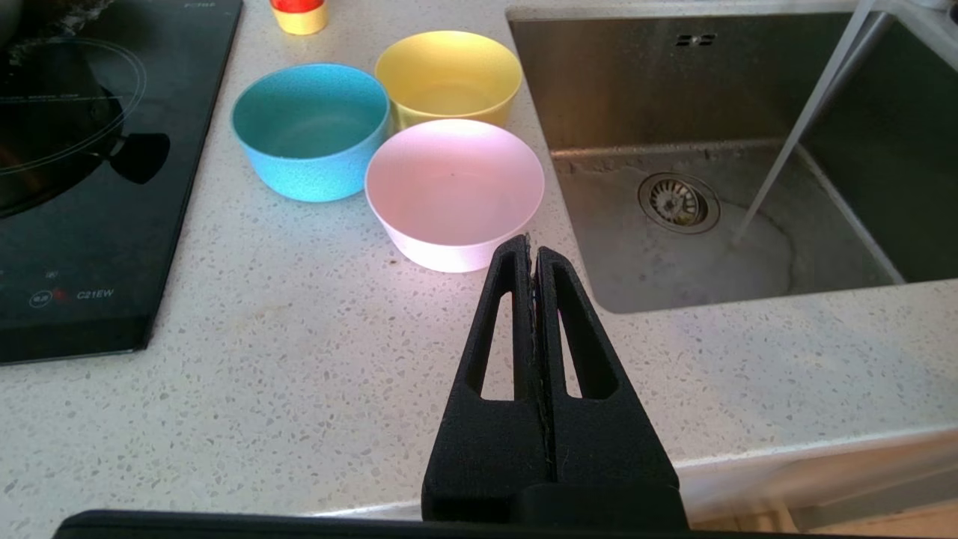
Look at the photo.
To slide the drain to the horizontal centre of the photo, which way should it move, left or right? Left.
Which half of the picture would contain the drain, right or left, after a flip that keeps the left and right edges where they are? Right.
